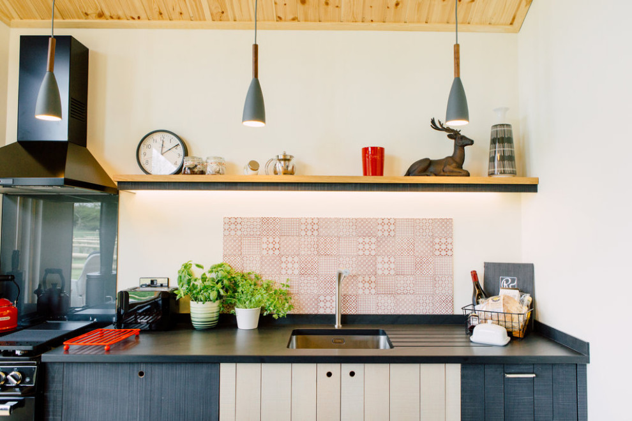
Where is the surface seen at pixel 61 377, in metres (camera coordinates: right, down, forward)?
(-1.19, 0.78, 1.82)

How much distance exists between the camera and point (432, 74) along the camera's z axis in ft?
8.29

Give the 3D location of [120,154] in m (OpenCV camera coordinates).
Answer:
(-1.25, -0.36, 2.50)

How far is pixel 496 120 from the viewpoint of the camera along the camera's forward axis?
2506 millimetres

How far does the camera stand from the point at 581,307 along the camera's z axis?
186 centimetres

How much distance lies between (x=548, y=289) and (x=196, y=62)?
253 cm

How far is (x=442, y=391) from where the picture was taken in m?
1.82

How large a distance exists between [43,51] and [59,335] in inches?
66.7

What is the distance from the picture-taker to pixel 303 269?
8.12 ft

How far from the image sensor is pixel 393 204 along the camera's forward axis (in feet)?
8.20

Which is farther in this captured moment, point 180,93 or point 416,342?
point 180,93

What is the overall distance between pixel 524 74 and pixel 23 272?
3.37 m

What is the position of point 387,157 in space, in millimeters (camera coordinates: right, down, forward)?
(461, -342, 2498)

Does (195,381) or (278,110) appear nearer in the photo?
(195,381)

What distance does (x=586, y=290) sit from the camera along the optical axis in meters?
1.81

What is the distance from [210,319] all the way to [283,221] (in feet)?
2.41

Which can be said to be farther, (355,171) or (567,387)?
(355,171)

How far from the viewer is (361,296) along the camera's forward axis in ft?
8.07

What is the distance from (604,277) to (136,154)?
2.60 metres

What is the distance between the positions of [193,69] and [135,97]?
1.38ft

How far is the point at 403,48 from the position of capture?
2537 millimetres
